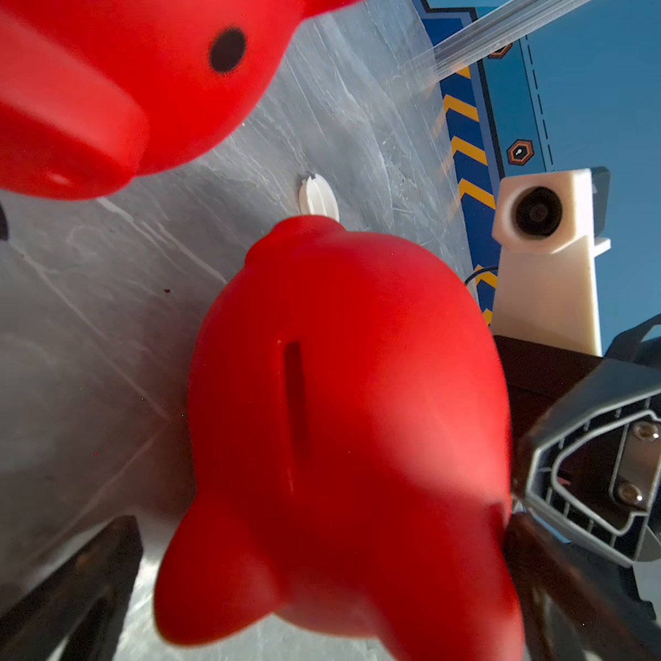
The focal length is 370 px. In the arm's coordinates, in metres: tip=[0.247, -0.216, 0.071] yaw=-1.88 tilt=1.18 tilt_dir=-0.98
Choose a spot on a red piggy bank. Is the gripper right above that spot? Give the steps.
Red piggy bank: at (341, 526)
Where the gripper would land: (324, 534)
Gap right in the image ≈ -0.008 m, after correcting for the viewing angle (in raw pixels, the point is right of the landing spot)
Gap up in the image ≈ 0.004 m
Image right, in the arm's axes = (cos(yaw), sin(yaw)) = (cos(-1.88), sin(-1.88)) = (-0.304, -0.953)
Image up, in the arm's axes = (-sin(yaw), cos(yaw)) = (0.953, -0.304)
Move = gap right × image right + gap up × image up = -0.008 × (-0.304, -0.953) + 0.004 × (0.953, -0.304) = (0.006, 0.006) m
Goal = tip + move = (0.247, -0.216) + (0.006, 0.006) = (0.253, -0.210) m
Distance to move = √(0.006² + 0.006²) = 0.008 m
Lined up (within 0.02 m)? 0.008 < 0.02, so yes
